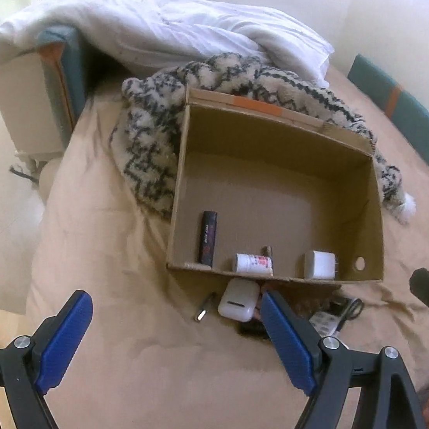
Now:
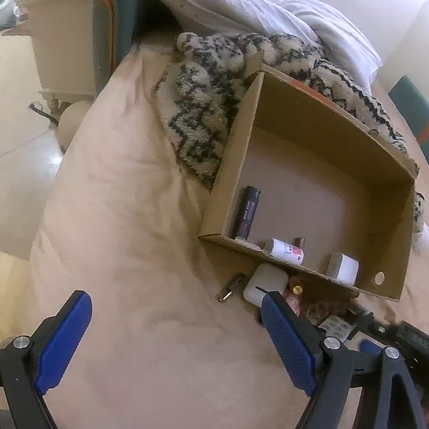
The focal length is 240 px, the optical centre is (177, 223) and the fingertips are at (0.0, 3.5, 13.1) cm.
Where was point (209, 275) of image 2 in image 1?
[181, 300]
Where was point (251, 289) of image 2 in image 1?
[224, 305]
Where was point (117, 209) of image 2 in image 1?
[91, 257]
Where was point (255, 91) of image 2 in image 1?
[184, 126]
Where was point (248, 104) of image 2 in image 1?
[183, 138]
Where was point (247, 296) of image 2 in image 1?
[222, 312]
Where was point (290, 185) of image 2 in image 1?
[247, 199]
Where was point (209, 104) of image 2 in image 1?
[155, 145]
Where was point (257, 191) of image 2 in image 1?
[214, 214]
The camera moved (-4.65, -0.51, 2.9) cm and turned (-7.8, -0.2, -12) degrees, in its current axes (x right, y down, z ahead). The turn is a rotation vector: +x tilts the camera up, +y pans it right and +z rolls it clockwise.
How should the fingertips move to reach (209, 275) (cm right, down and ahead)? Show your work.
Same point in image 1: (181, 300)
Lens distortion: small
With the camera's turn undone = (181, 300) rotated by (7.8, 0.2, 12) degrees = (169, 265)
Parallax in x = 169 - 209 = -40 px
Pixels from centre = 169 - 177 = -8 px
Depth = (focal length * move right - pixels from centre * move ahead) / parallax = (240 * (-4.65) - (-8) * 2.9) / (-40) = (-1116 - (-23.2)) / (-40) = -1092.8 / (-40) = 27.3 cm
Right of the camera = (x - centre x) * depth / focal length = (209 - 177) * 27.3 / 240 = 3.6 cm
Down from the camera = (y - centre y) * depth / focal length = (275 - 223) * 27.3 / 240 = 5.9 cm
Offset = (right, down, depth) - fingertips = (3.6, 5.9, 27.3) - (0.0, 3.5, 13.1) = (3.6, 2.4, 14.2) cm
Between the fingers? no
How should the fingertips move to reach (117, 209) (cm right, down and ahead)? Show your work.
Same point in image 1: (91, 257)
Lens distortion: too large to triangulate
Depth ~ 28.3 cm
Right of the camera = (x - centre x) * depth / focal length = (117 - 177) * 28.3 / 240 = -7.1 cm
Down from the camera = (y - centre y) * depth / focal length = (209 - 223) * 28.3 / 240 = -1.7 cm
Offset = (right, down, depth) - fingertips = (-7.1, -1.7, 28.3) - (0.0, 3.5, 13.1) = (-7.1, -5.2, 15.2) cm
Between the fingers? no
